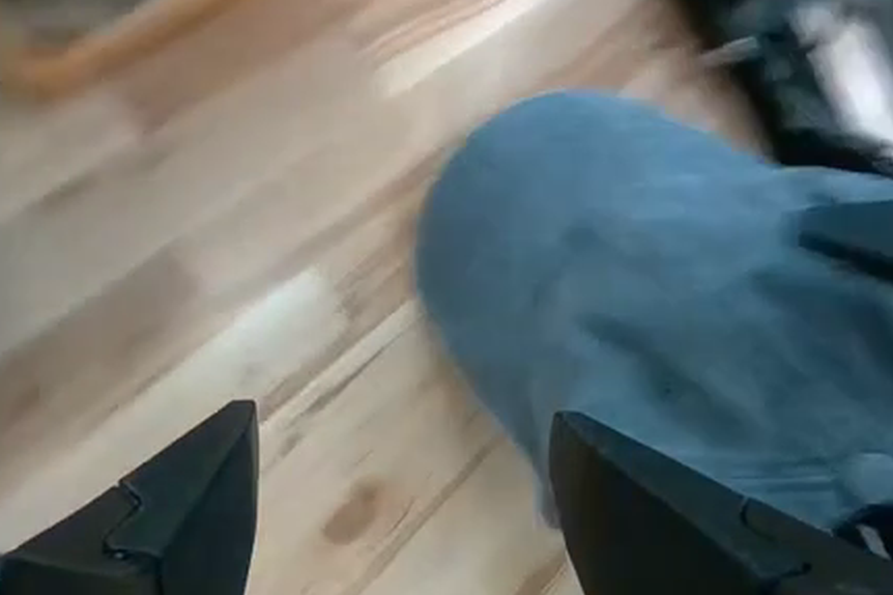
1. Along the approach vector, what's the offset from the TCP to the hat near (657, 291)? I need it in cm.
13.6 cm
